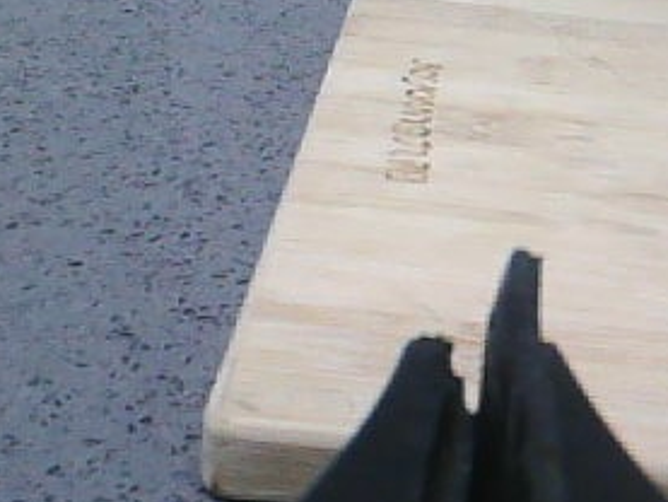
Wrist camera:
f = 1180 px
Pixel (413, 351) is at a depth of 12.0 centimeters.
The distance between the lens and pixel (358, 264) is 24.1 centimeters.
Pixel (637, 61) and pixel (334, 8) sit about 11.5 centimeters from each other.
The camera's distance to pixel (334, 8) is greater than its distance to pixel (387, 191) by 13.8 centimeters.
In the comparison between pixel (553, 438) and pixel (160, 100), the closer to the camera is pixel (553, 438).
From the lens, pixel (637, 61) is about 33.7 centimeters away.
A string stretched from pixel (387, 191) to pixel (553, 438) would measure 17.3 centimeters.
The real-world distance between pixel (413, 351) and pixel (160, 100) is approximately 23.0 centimeters.
